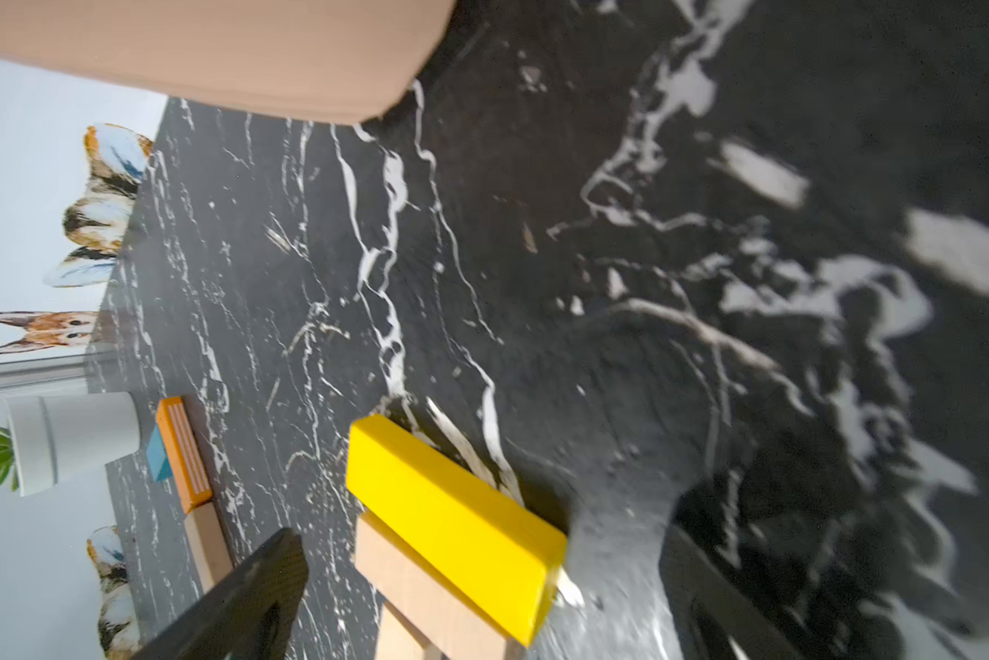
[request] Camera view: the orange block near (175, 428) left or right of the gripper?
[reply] left
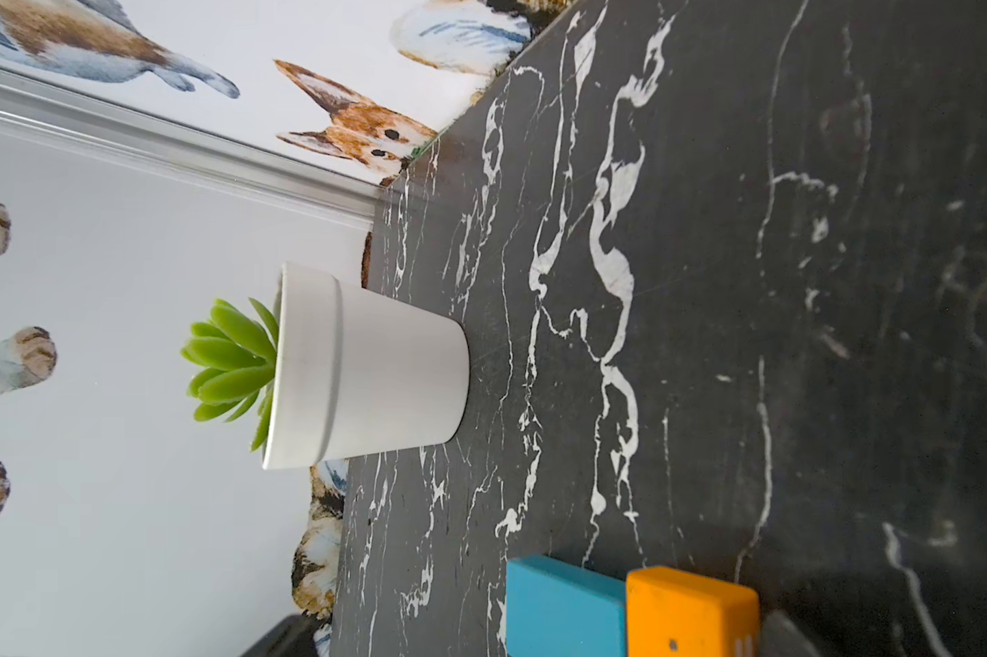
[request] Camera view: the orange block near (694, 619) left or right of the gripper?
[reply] right
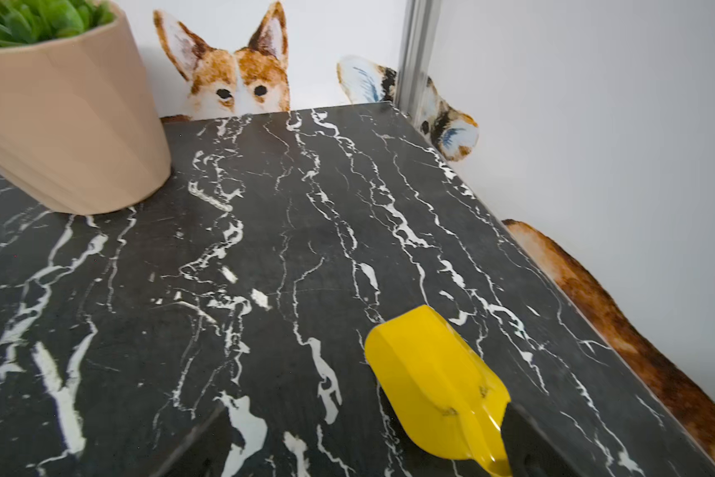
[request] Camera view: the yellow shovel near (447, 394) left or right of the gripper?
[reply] right
